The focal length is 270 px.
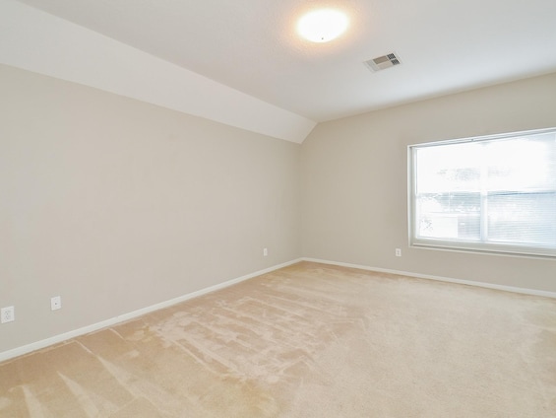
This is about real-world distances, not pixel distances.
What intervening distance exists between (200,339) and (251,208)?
2.36m

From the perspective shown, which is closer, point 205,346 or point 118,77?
point 205,346

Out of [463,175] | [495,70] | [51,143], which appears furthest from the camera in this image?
[463,175]

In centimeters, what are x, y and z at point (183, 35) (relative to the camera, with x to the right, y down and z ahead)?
(-82, -152, 242)

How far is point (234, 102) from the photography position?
12.4ft

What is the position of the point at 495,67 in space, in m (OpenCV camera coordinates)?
(2.48, -1.61, 2.95)

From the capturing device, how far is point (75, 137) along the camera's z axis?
8.73 feet

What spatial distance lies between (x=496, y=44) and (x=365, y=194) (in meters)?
2.63

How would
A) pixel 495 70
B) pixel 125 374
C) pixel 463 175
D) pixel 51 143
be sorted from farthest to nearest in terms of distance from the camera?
pixel 463 175 → pixel 495 70 → pixel 51 143 → pixel 125 374

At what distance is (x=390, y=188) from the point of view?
14.5 ft

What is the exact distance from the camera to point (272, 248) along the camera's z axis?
4.89 metres

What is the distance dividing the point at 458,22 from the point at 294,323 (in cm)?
308

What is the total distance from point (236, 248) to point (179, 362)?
85.8 inches

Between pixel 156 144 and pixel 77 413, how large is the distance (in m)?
2.56

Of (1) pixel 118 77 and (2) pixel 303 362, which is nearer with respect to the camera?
(2) pixel 303 362

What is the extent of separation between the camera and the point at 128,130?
119 inches

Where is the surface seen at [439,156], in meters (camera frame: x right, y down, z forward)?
(2.52, -0.82, 4.07)

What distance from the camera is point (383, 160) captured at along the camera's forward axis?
4468 mm

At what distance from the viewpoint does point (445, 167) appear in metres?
4.02

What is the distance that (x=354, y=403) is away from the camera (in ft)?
5.32

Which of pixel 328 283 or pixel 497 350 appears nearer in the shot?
pixel 497 350

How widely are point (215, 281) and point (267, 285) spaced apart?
2.47 ft

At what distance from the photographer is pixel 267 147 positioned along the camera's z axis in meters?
4.78
